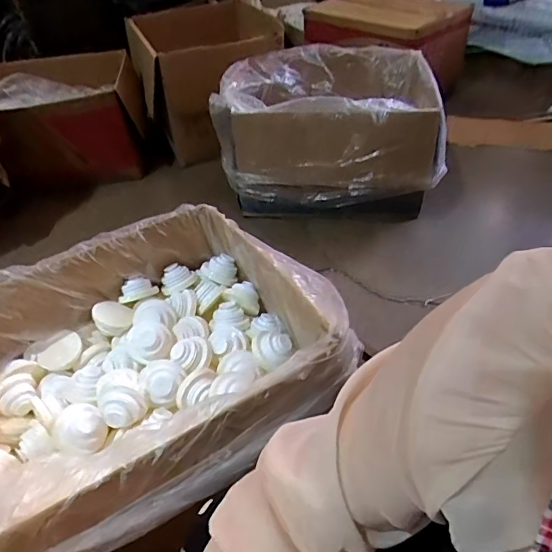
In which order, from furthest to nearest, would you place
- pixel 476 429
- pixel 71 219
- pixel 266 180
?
pixel 71 219 → pixel 266 180 → pixel 476 429

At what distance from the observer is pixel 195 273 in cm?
99.1

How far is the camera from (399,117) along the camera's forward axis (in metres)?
1.26

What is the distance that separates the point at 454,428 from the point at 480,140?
1.99 m

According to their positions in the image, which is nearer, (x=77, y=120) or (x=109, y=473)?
(x=109, y=473)

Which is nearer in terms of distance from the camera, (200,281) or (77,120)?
(200,281)

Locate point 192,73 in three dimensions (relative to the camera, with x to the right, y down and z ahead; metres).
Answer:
(-0.236, -0.574, 1.335)

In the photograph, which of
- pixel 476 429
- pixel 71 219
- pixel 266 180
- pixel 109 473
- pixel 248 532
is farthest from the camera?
pixel 71 219

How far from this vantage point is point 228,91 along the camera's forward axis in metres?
1.30

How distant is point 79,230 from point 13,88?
60.4 cm

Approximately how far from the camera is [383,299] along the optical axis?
120.2cm

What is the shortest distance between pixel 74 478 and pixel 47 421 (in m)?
0.24

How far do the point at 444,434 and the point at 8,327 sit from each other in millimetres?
812

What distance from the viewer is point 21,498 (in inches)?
21.34

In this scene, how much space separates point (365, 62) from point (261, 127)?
574 mm

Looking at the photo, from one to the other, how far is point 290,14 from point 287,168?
122.9cm

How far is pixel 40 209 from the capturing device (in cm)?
148.3

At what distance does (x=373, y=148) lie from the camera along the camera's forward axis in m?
1.27

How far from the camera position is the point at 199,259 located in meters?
1.00

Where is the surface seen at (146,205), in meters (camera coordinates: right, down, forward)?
(-0.449, -0.244, 1.639)

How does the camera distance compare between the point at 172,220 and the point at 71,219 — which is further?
the point at 71,219

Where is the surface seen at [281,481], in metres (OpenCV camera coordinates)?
(0.004, 0.155, 0.356)

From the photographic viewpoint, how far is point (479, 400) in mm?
206
